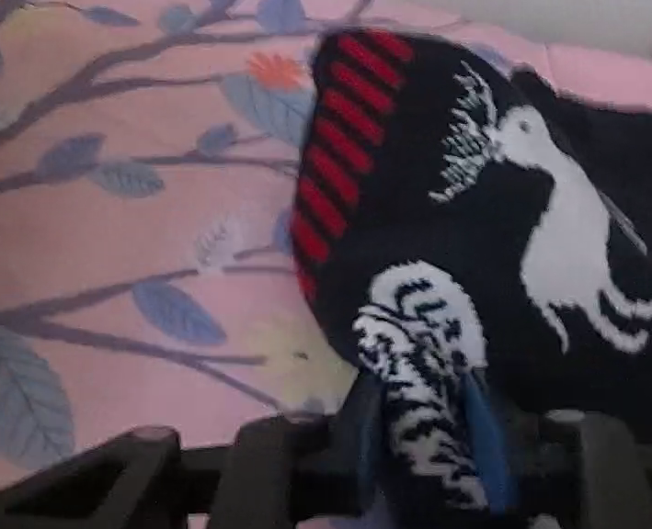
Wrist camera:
Prompt: If you measured straight from the pink floral bedsheet at pixel x=96, y=183 to the surface at x=112, y=359 with a ruler, what would you get? Tell me briefly.
Response: It's about 65 mm.

Prompt: How far do you reckon the surface at x=57, y=223 is from the surface at x=513, y=13? Tell me briefly.
Response: About 274 mm, straight-line.

Prompt: Estimate the camera's range to the pink floral bedsheet at pixel x=96, y=183. Tell me briefly.
Response: The depth is 204 mm.

Prompt: The surface at x=57, y=223 is how far from the camera? Tell me briefly.
Response: About 189 mm.

Prompt: How far does the camera sit from the surface at x=641, y=133? Tell me briefly.
Response: The camera is 284 mm from the surface at x=641, y=133.

Prompt: Farther one, the surface at x=263, y=71 or the surface at x=234, y=469? Tell me briefly.
Response: The surface at x=263, y=71 is the farther one.

Prompt: what depth is the surface at x=99, y=50 at
Tell me briefly.
Response: About 253 mm from the camera.

Prompt: What is the direct line distance between the surface at x=99, y=50 and the surface at x=641, y=133? Tell me briefly.
Response: ~238 mm

